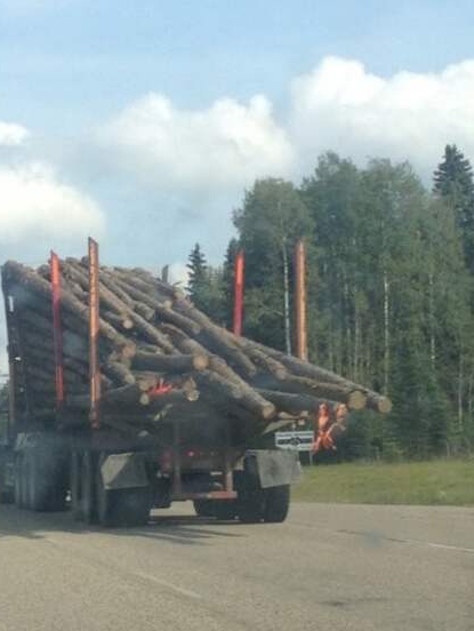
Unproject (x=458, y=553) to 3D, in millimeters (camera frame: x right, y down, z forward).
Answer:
(2588, 2781, 16876)

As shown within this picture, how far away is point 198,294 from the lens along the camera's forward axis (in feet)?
109

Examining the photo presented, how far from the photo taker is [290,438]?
2115 cm

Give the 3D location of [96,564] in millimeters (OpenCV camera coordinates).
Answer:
(-1609, 2844, 16541)

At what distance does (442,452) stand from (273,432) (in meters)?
28.0

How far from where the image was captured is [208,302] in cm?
2917

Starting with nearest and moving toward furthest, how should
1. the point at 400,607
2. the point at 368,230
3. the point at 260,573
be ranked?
1. the point at 400,607
2. the point at 260,573
3. the point at 368,230

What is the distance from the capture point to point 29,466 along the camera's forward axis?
1097 inches

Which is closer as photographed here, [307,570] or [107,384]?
[307,570]

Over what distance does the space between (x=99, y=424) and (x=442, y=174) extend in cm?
5499

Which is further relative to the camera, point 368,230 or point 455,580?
point 368,230

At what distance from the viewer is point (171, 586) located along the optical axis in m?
14.0

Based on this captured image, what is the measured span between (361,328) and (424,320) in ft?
8.99

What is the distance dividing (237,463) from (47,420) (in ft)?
20.3

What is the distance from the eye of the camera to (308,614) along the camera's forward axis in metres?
11.8

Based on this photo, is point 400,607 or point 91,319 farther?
point 91,319

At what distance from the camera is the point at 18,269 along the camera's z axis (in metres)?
26.2

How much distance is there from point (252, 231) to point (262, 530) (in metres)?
35.6

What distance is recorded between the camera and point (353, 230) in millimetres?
59046

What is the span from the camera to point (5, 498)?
32.7 metres

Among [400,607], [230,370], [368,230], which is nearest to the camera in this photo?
[400,607]

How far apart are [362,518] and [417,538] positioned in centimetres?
505

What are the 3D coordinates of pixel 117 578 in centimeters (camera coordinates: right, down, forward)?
(-123, 271, 1486)
